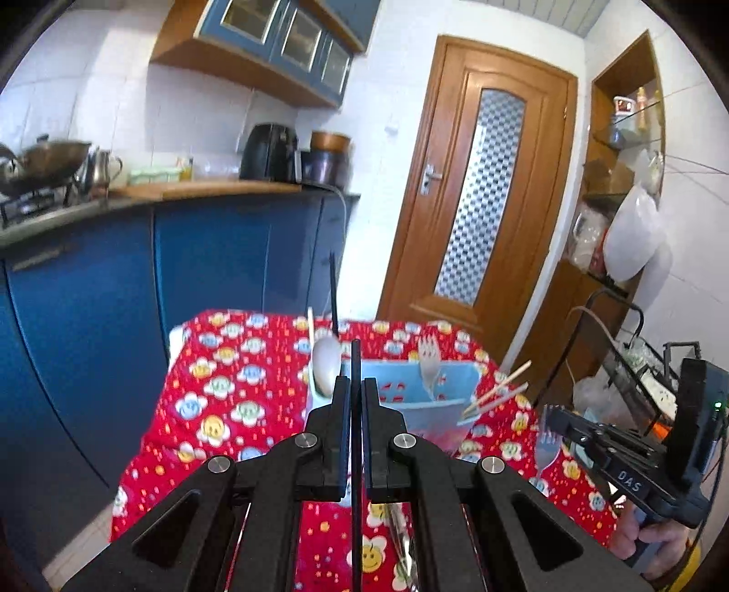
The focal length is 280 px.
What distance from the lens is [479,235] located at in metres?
1.41

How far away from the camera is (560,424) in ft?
0.57

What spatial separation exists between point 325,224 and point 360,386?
51.82 inches

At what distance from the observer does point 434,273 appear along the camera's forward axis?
1576 millimetres

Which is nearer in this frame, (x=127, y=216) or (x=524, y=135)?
(x=127, y=216)

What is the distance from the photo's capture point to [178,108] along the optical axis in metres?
0.74

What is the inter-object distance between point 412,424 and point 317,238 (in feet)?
3.88

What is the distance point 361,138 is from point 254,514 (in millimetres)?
1736

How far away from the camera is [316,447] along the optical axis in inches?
3.01

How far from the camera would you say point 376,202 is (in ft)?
5.07

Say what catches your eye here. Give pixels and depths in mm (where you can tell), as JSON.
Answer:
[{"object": "spoon", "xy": [326, 368], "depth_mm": 254}, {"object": "wire rack", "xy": [647, 369]}, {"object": "thin black chopstick", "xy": [356, 456]}, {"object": "wooden door", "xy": [483, 191], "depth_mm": 1317}, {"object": "fork", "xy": [547, 449], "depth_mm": 182}, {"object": "light blue divided utensil holder", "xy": [449, 401], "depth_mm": 247}]

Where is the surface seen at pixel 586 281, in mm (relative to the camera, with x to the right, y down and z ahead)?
(946, -127, 883)

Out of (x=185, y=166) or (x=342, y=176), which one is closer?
(x=185, y=166)

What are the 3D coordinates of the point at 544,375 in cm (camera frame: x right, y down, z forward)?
(84.1, 28.6, 104.8)

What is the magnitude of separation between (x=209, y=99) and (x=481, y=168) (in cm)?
140.2

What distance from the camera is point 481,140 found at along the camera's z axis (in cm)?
120.8

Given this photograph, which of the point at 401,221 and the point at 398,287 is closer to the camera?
the point at 401,221

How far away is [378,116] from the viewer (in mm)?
1338
